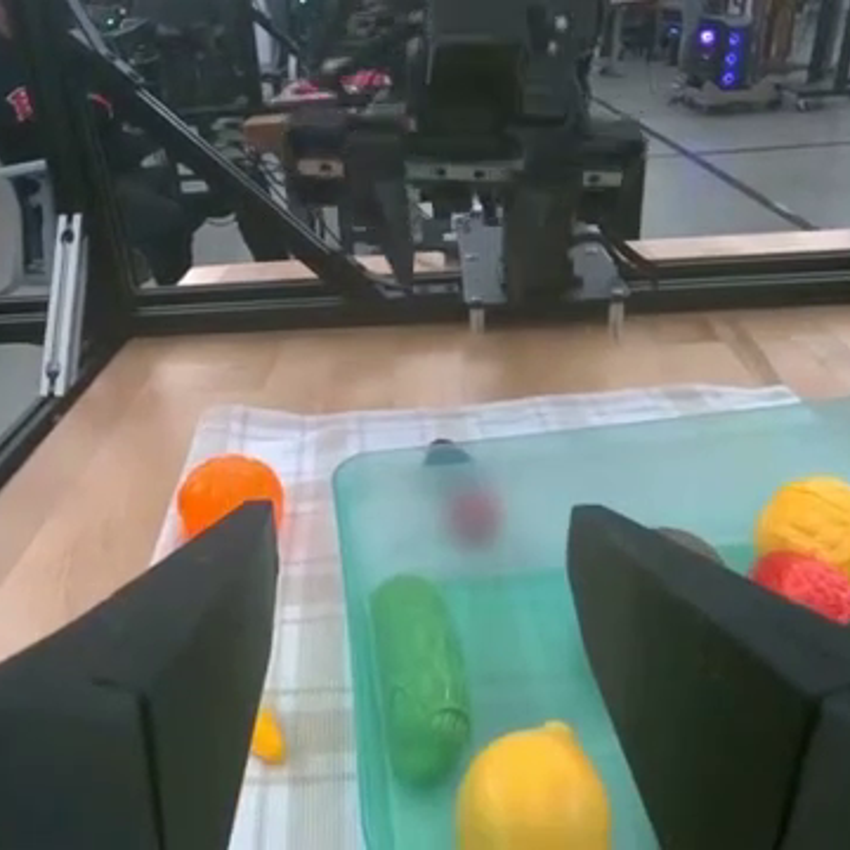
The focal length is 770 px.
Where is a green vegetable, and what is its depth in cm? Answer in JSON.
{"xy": [421, 676], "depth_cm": 26.7}
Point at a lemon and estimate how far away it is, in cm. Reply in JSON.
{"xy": [532, 799], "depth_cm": 20.8}
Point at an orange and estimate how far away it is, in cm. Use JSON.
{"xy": [232, 480], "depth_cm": 37.2}
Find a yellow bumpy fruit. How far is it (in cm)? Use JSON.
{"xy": [825, 520], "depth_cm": 29.7}
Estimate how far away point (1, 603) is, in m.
0.37
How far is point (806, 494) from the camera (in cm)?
30.7
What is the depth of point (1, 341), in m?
0.68
